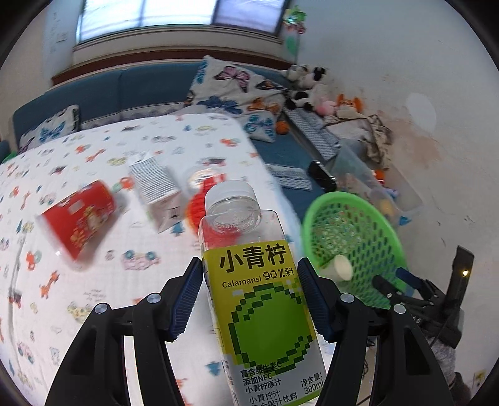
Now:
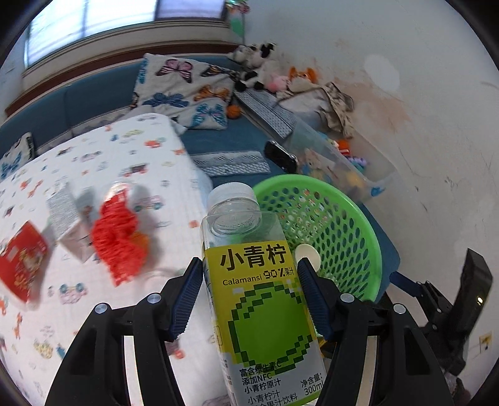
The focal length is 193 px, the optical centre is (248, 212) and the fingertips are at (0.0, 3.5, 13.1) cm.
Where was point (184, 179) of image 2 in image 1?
[261, 179]
